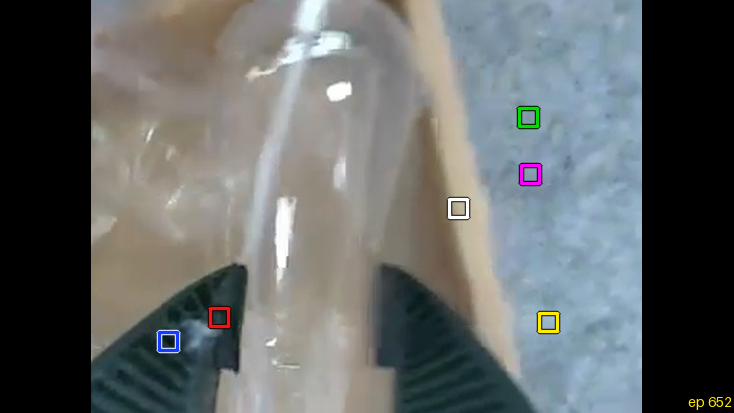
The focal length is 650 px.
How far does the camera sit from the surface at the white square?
Approx. 12.5 cm
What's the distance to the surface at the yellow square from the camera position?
Approx. 16.2 cm
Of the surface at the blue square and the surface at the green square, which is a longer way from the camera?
The surface at the green square
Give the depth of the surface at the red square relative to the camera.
Approx. 10.6 cm
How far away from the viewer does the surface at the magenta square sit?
Approx. 16.2 cm
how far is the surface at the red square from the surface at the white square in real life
Approx. 4.9 cm
